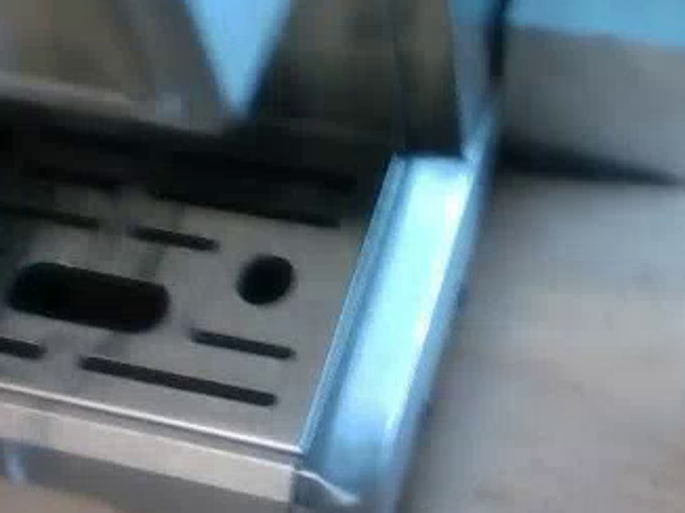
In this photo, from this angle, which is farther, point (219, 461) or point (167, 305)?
point (167, 305)

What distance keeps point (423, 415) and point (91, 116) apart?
15.8 cm

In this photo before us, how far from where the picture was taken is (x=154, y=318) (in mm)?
416

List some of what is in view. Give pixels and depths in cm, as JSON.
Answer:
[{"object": "drip tray", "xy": [22, 324], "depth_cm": 41.9}]

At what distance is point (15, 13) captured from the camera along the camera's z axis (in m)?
0.305

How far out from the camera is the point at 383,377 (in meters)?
0.391

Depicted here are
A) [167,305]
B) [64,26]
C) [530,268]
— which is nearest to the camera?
[64,26]

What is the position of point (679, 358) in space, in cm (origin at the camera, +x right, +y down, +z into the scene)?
(11.5, 3.5, 43.6)

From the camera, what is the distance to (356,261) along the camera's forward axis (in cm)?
40.9

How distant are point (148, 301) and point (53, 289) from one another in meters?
0.034

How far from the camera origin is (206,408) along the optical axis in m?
0.392

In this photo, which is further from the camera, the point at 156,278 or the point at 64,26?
the point at 156,278

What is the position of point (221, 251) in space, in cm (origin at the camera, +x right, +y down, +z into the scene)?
(-3.9, -0.2, 41.9)

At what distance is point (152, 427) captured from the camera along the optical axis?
0.393 metres

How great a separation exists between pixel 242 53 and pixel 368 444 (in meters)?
0.151

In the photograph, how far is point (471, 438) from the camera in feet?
1.425

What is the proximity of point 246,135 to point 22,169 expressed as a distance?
0.080m

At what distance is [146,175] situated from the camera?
0.439 meters
